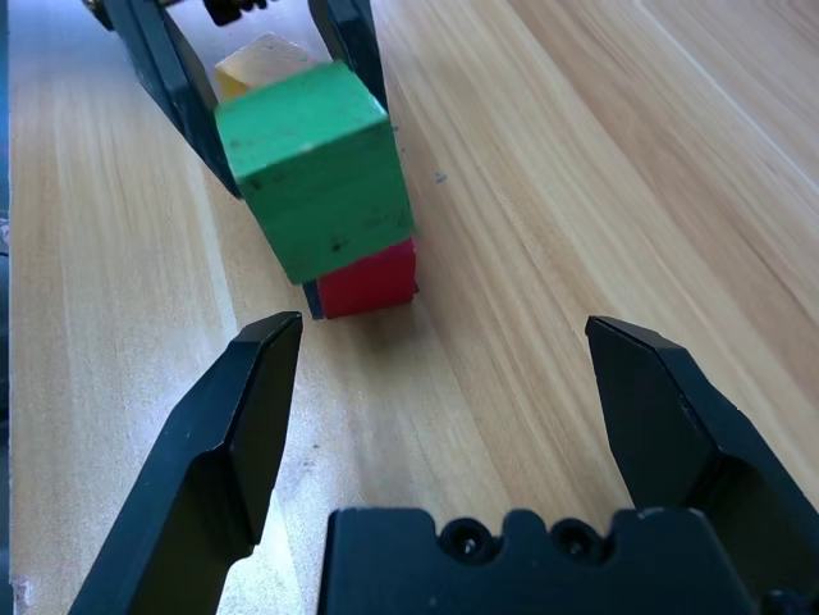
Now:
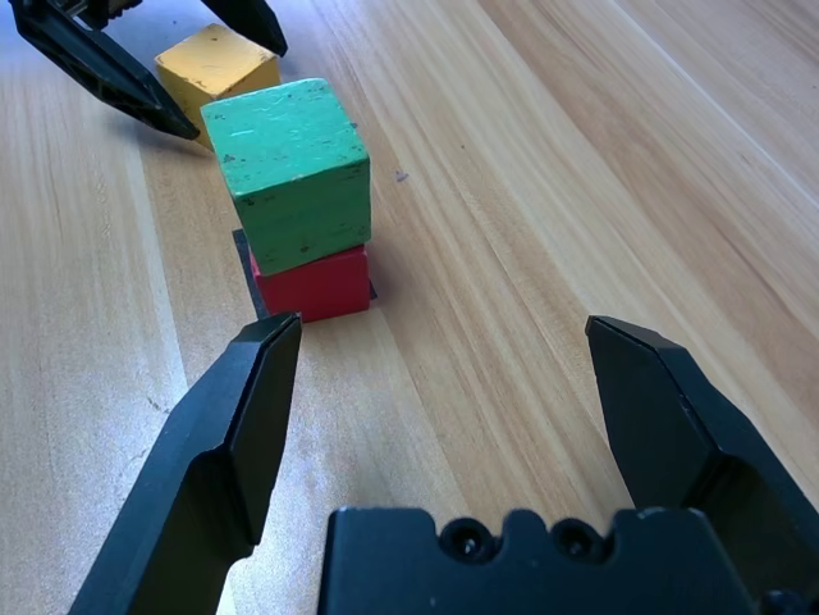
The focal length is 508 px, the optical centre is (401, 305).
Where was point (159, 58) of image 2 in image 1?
[219, 65]
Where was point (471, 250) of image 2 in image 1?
[506, 249]
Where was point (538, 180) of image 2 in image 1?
[569, 183]
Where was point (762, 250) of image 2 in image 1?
[783, 255]
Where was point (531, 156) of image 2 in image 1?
[563, 161]
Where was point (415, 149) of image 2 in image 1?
[453, 152]
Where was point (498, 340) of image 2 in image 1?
[531, 333]
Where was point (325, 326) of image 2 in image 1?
[371, 317]
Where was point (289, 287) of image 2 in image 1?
[343, 281]
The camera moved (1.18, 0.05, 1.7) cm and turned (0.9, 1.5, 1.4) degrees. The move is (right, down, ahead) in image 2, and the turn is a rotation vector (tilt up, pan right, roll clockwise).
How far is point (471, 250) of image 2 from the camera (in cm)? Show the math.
Same point in image 1: (506, 249)
Lens distortion: small
Without the rotation = (506, 249) rotated by (-0.9, -1.5, -1.4) degrees = (491, 255)
Disparity in x = 491 − 471 = 20 px
Pixels from centre = 491 − 401 = 90 px
Depth = (focal length × move right − pixels from centre × move ahead) / disparity = (508 × 1.18 − 90 × 1.7) / 20 = (599.44 − 153) / 20 = 446.44 / 20 = 22.3 cm
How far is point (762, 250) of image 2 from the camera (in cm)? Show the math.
Same point in image 1: (783, 255)
Lens distortion: small
Without the rotation = (783, 255) rotated by (-0.9, -1.5, -1.4) degrees = (761, 255)
Disparity in y = 255 − 250 = 5 px, too small to triangulate
Estimated depth ≈ 23.1 cm
